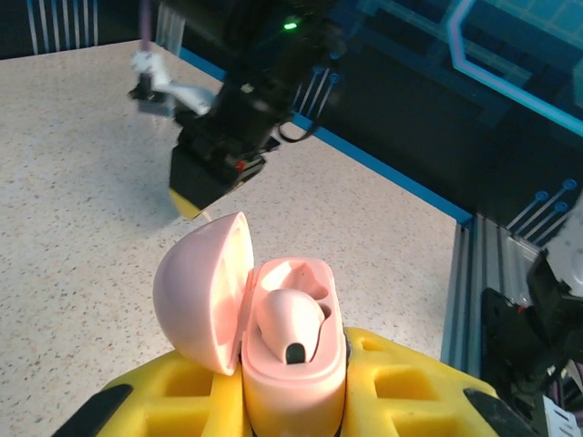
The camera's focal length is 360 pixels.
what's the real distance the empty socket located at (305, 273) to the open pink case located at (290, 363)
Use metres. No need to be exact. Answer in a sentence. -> The 3D distance between the empty socket located at (305, 273) and the open pink case located at (290, 363) comes to 0.03 m.
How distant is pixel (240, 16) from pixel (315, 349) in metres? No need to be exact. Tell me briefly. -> The distance separating pixel (315, 349) and pixel (240, 16) is roughly 0.26 m.
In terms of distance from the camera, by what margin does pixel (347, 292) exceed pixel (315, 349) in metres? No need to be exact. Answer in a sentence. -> Relative to the camera, pixel (347, 292) is deeper than pixel (315, 349) by 0.35 m.
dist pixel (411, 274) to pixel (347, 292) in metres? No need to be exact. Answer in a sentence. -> The segment joining pixel (411, 274) and pixel (347, 292) has a length of 0.12 m.
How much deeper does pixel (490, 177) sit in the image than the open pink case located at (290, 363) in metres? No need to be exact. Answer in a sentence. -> The depth gap between the open pink case located at (290, 363) and the farther pixel (490, 177) is 0.58 m.
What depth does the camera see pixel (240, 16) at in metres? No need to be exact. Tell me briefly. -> The camera sees pixel (240, 16) at a depth of 0.25 m.
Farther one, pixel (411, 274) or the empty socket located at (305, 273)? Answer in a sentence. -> Between pixel (411, 274) and the empty socket located at (305, 273), the greater distance from the camera belongs to pixel (411, 274).
